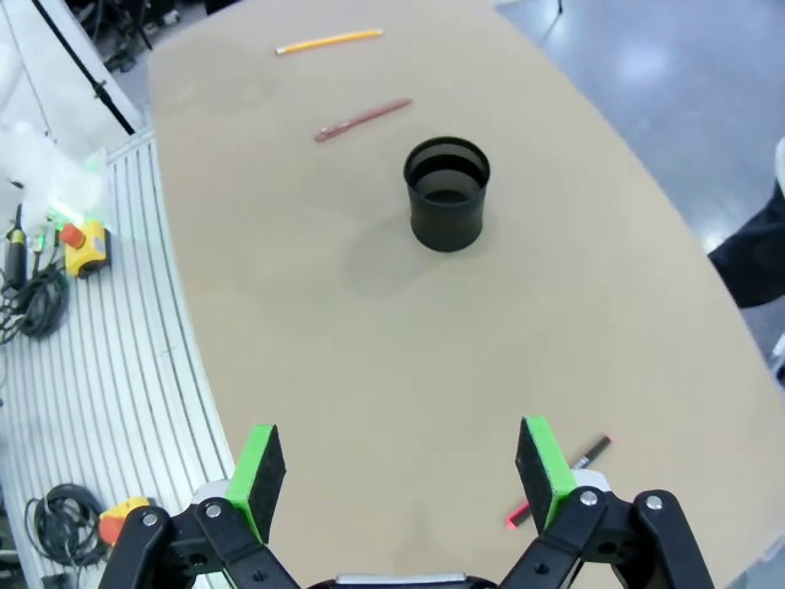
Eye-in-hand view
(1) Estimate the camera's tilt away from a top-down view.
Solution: 21°.
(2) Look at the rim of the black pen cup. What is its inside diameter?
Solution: 7.6 centimeters.
